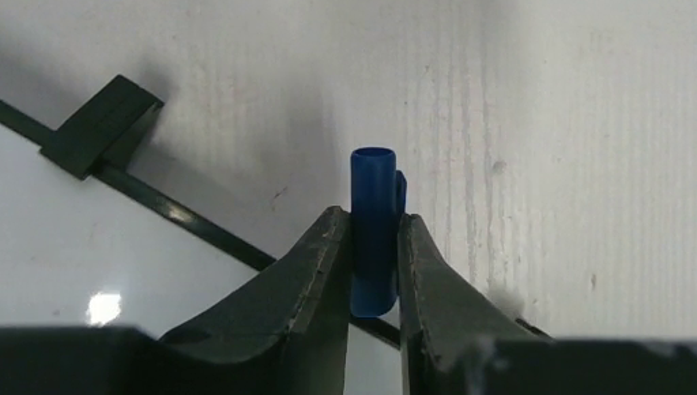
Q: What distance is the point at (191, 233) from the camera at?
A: 16.7 cm
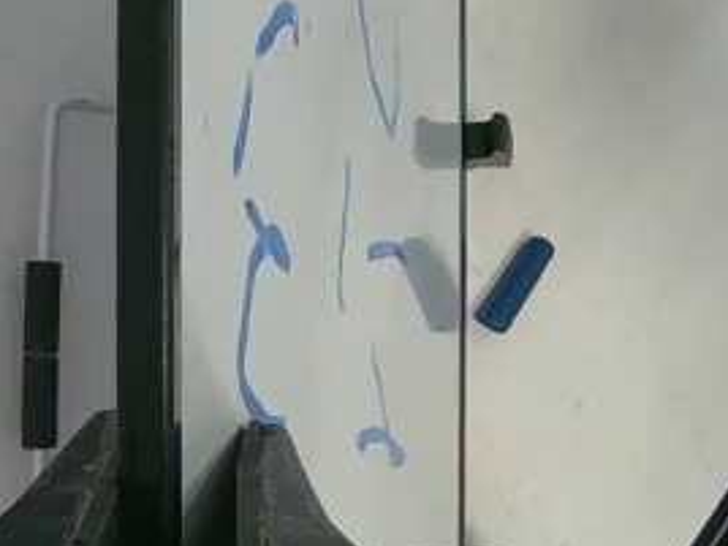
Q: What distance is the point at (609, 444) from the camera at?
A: 48.2 cm
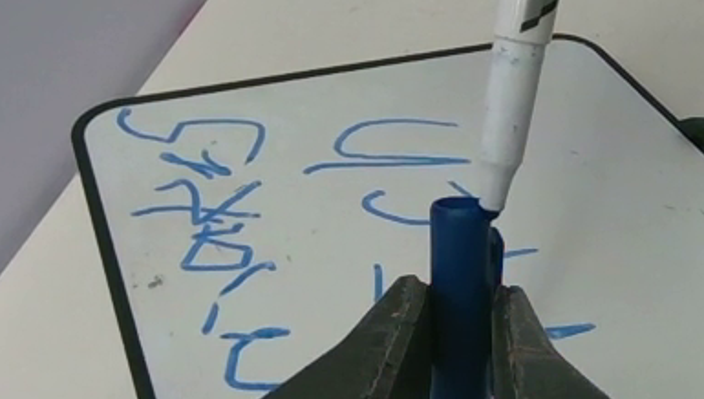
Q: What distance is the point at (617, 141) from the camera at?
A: 40.3 cm
